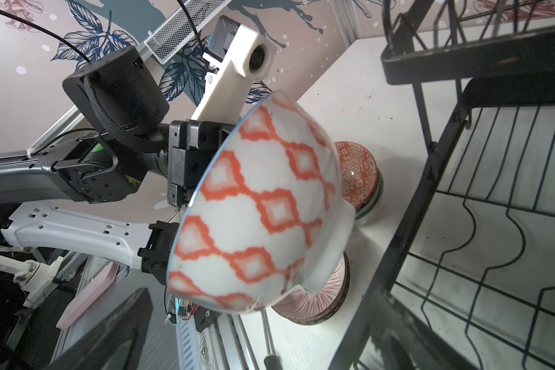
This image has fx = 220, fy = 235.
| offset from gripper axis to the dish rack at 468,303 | Right: 21.7 centimetres, then down: 12.9 centimetres |
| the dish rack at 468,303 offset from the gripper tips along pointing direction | 8.3 centimetres |
